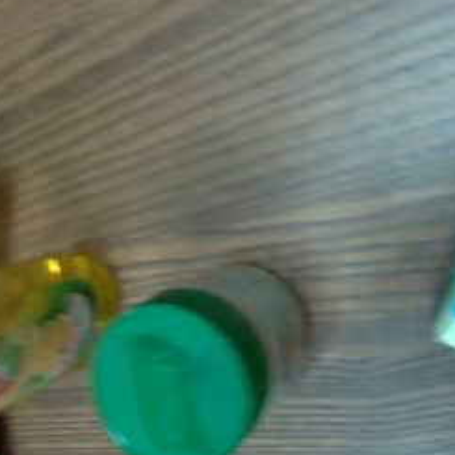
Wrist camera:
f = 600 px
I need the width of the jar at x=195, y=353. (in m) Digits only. 0.059
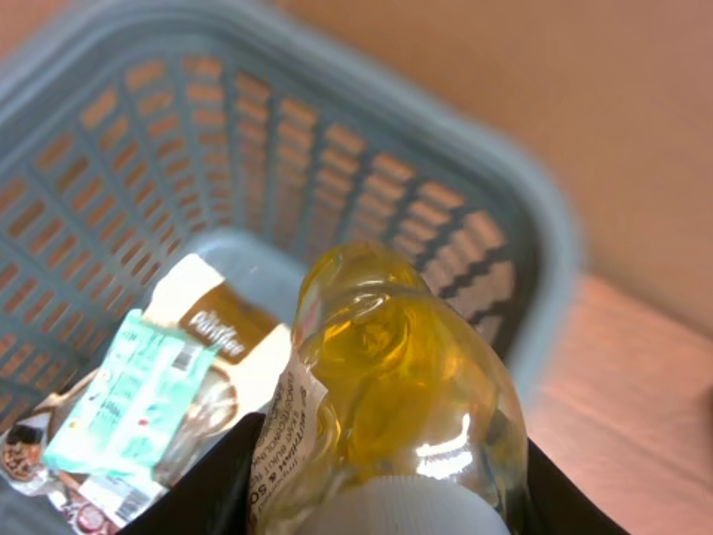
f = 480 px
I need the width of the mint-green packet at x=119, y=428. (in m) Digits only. 0.072
